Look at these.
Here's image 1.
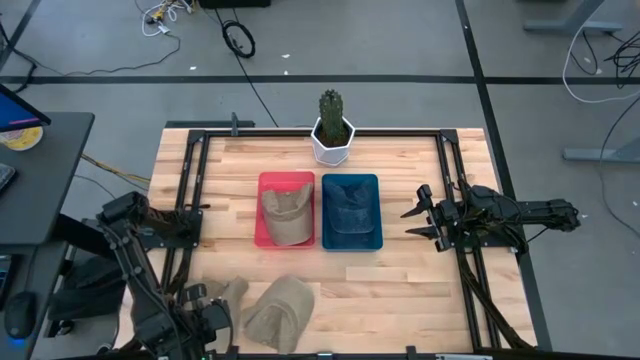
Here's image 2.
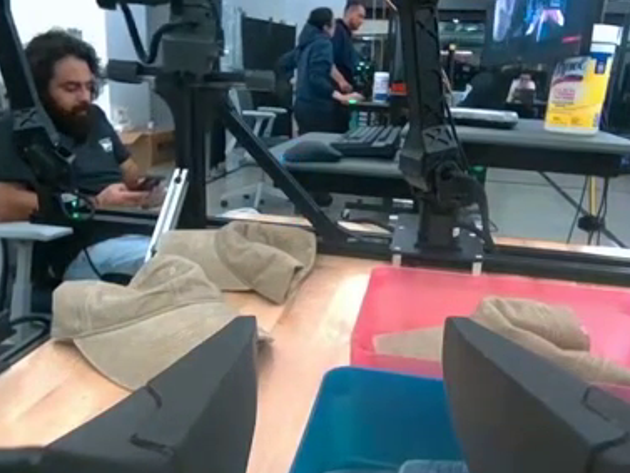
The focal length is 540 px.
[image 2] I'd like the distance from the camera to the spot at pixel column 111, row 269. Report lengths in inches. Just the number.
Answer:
29.6
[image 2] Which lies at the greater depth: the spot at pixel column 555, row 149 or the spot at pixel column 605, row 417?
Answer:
spot at pixel column 555, row 149
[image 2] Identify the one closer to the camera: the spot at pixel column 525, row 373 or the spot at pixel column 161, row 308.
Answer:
spot at pixel column 525, row 373
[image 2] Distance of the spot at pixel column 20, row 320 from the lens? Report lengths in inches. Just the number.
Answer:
20.3
